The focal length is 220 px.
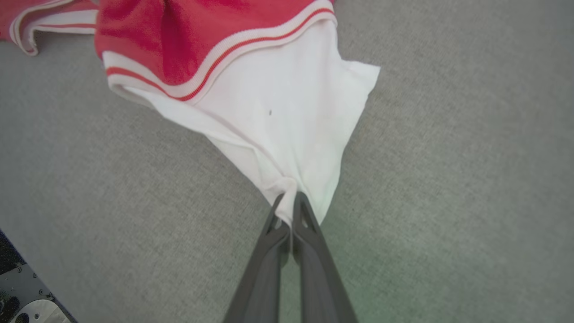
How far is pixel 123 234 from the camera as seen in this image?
0.132 metres

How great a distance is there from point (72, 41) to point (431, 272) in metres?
0.294

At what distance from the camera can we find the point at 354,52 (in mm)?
147

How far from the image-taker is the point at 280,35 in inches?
5.34

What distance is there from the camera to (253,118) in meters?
0.124

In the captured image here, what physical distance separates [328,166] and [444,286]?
91 millimetres

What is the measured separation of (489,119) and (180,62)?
0.657 feet

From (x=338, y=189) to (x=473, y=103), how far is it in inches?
4.17

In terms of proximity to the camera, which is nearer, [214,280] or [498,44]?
[214,280]

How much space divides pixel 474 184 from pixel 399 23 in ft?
0.394

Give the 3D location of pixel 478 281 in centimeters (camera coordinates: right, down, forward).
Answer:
(10.5, 6.6, 11.5)

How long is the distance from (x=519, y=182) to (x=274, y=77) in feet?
0.524

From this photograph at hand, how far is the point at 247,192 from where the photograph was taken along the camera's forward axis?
13.1 cm

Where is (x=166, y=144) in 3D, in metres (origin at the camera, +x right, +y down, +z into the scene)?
(-0.076, -0.010, 0.139)

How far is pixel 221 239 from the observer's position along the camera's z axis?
0.416ft

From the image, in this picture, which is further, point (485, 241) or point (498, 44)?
point (498, 44)

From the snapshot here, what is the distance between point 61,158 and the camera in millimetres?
146

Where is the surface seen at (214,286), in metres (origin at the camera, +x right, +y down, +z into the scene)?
(-0.040, 0.071, 0.123)

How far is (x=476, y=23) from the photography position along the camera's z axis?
159mm

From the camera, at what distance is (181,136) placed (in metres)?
0.139
